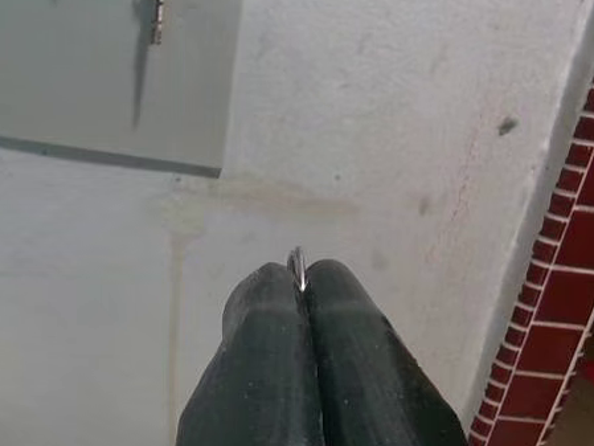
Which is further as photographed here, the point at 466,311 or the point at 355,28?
the point at 466,311

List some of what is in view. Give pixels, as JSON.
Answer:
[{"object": "thin metal ring", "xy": [297, 266]}]

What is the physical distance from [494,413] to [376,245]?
19.8cm

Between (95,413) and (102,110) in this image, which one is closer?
(102,110)

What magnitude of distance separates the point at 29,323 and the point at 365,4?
1.343 ft

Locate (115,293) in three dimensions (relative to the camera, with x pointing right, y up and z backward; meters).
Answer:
(-0.169, -0.065, -0.483)

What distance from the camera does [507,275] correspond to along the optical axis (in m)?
0.495

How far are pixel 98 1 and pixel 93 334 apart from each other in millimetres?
292

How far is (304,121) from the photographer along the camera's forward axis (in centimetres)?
44.6

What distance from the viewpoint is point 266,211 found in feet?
1.527

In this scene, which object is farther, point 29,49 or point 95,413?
point 95,413

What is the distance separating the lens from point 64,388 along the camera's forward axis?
51.3cm

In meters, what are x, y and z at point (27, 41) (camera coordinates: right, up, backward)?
(-0.212, 0.142, -0.412)

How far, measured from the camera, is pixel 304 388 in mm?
62

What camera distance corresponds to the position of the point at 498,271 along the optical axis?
493mm

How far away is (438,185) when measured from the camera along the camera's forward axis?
469 millimetres

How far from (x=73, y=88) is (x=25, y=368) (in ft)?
0.922

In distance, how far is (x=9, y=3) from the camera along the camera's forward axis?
0.403 meters
